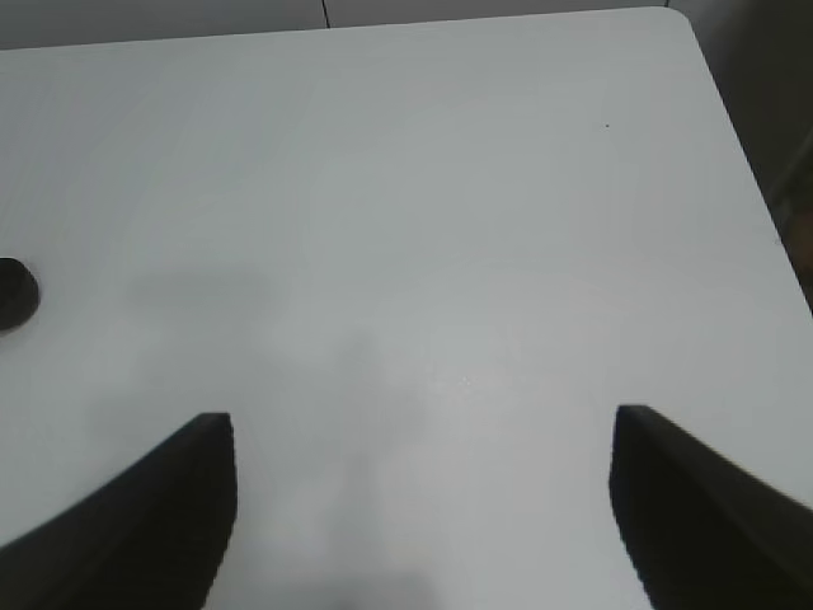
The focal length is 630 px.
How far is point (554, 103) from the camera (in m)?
0.542
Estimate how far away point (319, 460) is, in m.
0.359
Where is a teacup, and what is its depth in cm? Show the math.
Position in the image: (14, 291)
Endpoints: (20, 262), (20, 325)
Size in pixels = 325 - 262 = 63 px
Real size ~ 4.1 cm
Depth = focal length * real size / size in pixels = 630 * 4.1 / 63 = 41.0 cm
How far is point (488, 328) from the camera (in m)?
0.410
